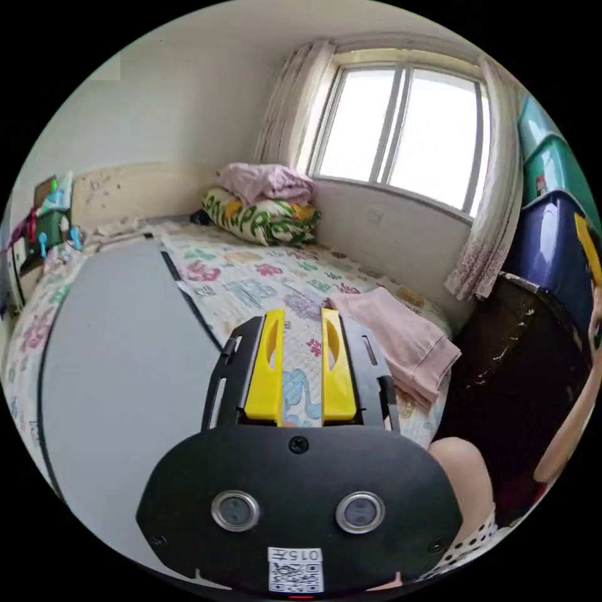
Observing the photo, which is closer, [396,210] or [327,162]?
[396,210]

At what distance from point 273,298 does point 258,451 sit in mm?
613

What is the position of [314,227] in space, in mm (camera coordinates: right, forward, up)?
(108, 1483, 717)

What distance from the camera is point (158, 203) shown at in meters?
1.359

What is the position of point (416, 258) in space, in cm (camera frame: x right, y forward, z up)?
(81.4, 108.0, 35.2)

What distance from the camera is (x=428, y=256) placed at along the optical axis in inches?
40.02

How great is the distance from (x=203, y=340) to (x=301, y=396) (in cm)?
25.9

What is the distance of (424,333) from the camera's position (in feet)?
1.777

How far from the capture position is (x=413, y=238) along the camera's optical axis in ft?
3.453

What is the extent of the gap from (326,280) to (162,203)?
6.722 feet

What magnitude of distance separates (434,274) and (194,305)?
1384 millimetres

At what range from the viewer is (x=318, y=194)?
140.6 cm

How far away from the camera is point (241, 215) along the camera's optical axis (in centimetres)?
115.4

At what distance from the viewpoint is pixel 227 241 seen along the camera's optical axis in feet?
3.814

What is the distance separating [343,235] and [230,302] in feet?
3.902

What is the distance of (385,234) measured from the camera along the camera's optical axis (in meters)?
1.175

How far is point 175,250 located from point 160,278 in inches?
15.54

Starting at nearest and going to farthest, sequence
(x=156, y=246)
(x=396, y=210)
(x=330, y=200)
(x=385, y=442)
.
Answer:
(x=385, y=442), (x=156, y=246), (x=396, y=210), (x=330, y=200)

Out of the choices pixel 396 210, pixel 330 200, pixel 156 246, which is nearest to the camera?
pixel 156 246

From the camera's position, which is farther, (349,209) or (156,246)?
(349,209)

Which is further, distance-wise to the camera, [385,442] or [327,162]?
[327,162]

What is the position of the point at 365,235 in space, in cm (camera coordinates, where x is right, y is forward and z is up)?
(49.9, 128.2, 57.1)

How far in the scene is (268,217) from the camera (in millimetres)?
1111
